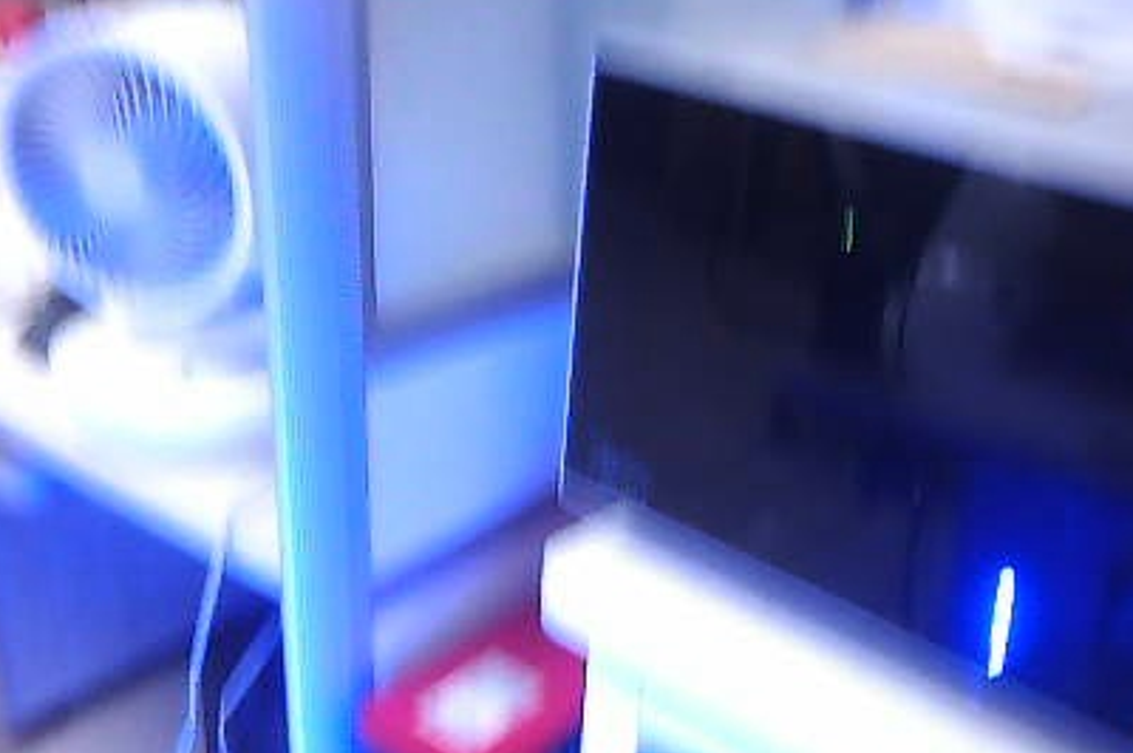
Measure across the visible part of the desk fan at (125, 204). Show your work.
Physical size ≈ 28.9 cm
Edges: (114, 6), (140, 444)
Apparent size = √((140 − 114)² + (444 − 6)²) = 439 px
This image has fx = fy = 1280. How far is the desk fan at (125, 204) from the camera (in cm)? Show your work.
Depth = focal length × physical size ÷ apparent size = 1280 × 28.9 ÷ 439 = 84.3 cm
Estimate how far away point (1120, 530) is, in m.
0.528
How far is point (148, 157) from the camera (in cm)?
83.7
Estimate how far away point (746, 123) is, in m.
0.588
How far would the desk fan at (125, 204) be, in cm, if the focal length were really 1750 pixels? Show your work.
Depth = focal length × physical size ÷ apparent size = 1750 × 28.9 ÷ 439 = 115.2 cm
